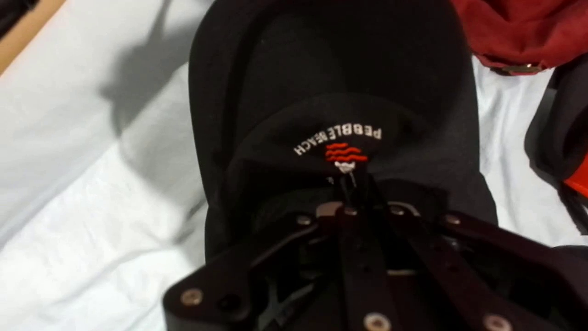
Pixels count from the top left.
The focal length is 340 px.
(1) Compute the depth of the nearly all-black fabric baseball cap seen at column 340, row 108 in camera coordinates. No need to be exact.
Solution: 14 centimetres
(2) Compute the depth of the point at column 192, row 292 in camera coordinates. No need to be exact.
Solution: 9 centimetres
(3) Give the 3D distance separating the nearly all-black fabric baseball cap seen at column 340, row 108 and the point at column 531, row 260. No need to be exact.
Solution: 9 centimetres
